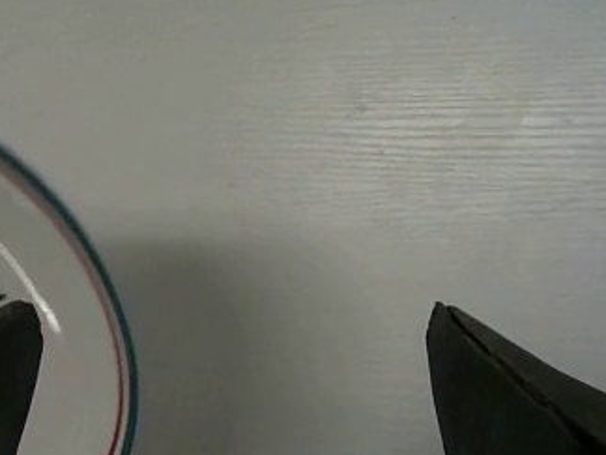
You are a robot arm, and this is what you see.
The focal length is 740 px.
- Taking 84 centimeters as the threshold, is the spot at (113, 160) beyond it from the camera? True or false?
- false
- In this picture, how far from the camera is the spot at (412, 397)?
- 33.5 centimeters
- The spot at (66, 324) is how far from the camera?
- 24.3 centimeters
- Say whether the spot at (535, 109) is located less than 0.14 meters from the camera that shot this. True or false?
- false
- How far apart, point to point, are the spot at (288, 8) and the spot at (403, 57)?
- 6.4 centimeters
